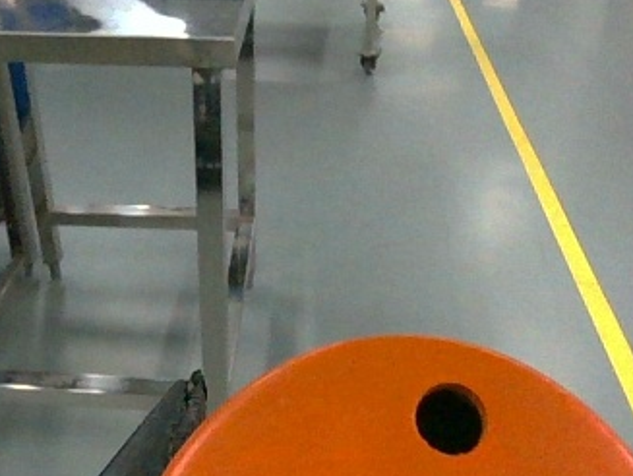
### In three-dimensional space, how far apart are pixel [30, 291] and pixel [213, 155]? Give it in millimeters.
978

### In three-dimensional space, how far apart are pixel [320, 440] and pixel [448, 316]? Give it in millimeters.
1773

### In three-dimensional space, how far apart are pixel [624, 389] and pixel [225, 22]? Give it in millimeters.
1135

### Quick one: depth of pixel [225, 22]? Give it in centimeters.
100.4

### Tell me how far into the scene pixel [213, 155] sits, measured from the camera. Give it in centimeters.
102.4

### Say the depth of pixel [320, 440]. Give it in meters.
0.067

